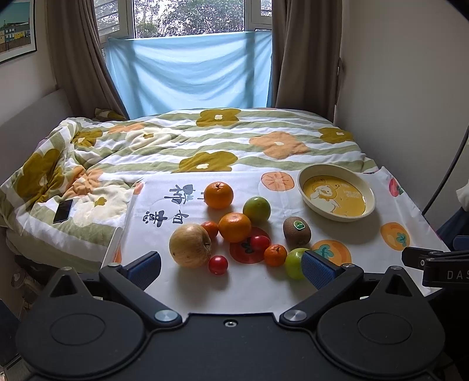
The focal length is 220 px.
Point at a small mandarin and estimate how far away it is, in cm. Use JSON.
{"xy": [275, 255], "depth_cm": 34.5}
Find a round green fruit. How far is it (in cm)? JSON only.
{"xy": [256, 209], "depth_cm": 40.5}
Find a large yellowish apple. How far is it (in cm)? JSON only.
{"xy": [190, 245], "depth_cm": 32.1}
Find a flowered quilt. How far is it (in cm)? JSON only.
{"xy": [205, 141], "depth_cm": 108.5}
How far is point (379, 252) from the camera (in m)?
0.36
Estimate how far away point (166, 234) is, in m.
0.41
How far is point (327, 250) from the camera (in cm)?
37.8
